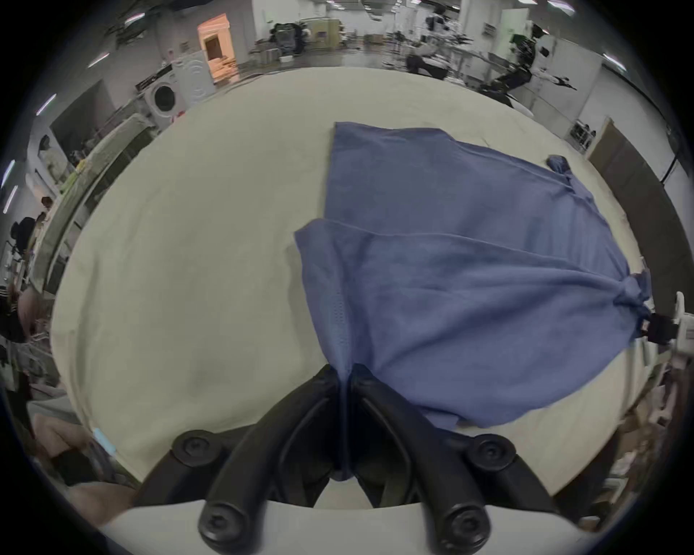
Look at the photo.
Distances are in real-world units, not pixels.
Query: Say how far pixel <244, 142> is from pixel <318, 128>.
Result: 0.123 m
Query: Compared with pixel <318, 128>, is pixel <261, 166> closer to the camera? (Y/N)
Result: Y
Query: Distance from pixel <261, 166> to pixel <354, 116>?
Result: 0.180 m
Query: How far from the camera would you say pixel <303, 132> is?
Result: 0.249 m
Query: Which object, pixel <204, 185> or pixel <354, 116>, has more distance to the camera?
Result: pixel <354, 116>
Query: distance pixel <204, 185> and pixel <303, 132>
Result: 0.161 m
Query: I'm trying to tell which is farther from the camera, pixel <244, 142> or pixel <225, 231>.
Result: pixel <244, 142>
